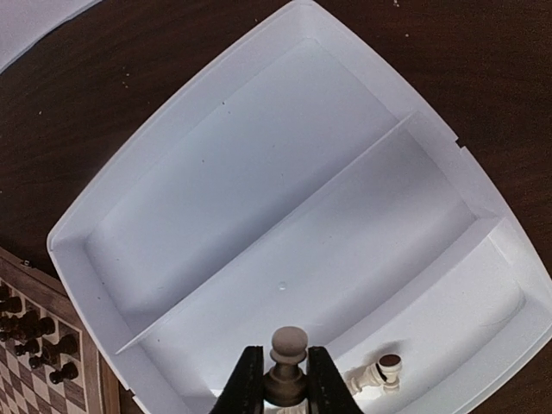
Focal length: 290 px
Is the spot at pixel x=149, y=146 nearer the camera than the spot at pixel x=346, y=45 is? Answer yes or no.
No
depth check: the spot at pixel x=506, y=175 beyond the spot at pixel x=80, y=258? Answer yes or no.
No
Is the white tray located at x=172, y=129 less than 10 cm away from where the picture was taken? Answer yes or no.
No
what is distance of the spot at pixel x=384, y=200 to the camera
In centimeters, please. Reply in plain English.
Measured from the camera, the spot at pixel x=384, y=200 is 17.9 cm away.
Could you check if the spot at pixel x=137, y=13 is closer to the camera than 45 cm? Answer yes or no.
Yes
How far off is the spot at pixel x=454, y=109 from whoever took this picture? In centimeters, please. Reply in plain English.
The z-distance from the camera to the spot at pixel x=454, y=109 is 17.6 cm.
